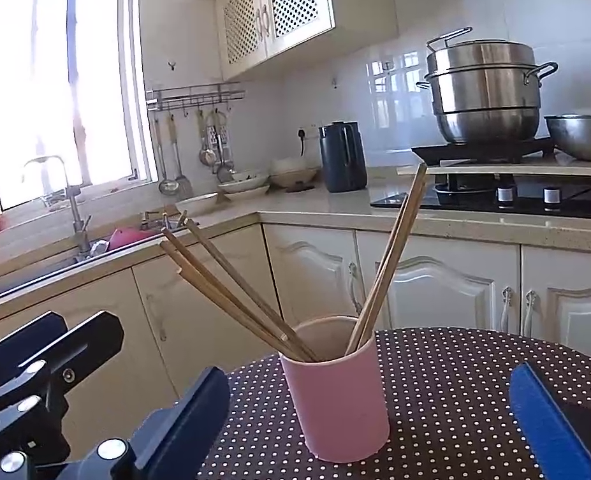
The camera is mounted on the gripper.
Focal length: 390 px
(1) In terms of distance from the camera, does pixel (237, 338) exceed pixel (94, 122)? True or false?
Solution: false
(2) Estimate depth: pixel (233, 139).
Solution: 5.8ft
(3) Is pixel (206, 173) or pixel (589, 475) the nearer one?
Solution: pixel (589, 475)
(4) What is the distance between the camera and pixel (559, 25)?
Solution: 2.7ft
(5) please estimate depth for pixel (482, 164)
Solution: 2.5ft
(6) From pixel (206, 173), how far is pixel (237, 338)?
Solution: 2.6ft
